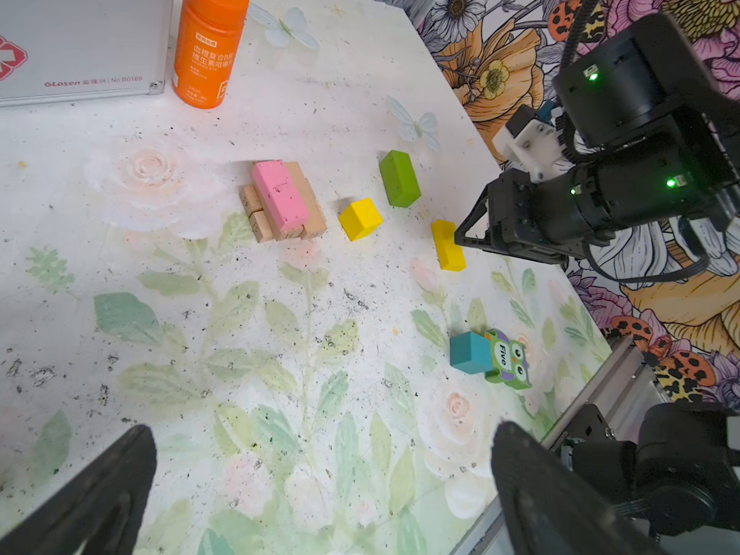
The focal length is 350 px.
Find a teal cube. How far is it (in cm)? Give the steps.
Position in the image: (468, 351)
Endpoints: (468, 332), (473, 374)
Apparent span = √((473 - 468)² + (374 - 332)²) = 42 px
True span ≈ 4.3 cm
Depth = focal length × true span / apparent span = 350 × 4.3 / 42 = 35.8 cm
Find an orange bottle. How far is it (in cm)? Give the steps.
Position in the image: (207, 35)
Endpoints: (179, 31), (239, 41)
Apparent span = √((239 - 179)² + (41 - 31)²) = 61 px
True span ≈ 5.1 cm
Depth = focal length × true span / apparent span = 350 × 5.1 / 61 = 29.3 cm
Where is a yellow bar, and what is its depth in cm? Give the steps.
Position in the image: (447, 244)
Endpoints: (441, 219), (454, 271)
Apparent span = √((454 - 441)² + (271 - 219)²) = 54 px
True span ≈ 6.5 cm
Depth = focal length × true span / apparent span = 350 × 6.5 / 54 = 42.1 cm
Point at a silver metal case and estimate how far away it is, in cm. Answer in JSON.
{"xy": [4, 30], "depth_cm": 23.2}
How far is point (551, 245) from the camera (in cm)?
31.6
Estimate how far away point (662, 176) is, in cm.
23.1
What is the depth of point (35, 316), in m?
0.230
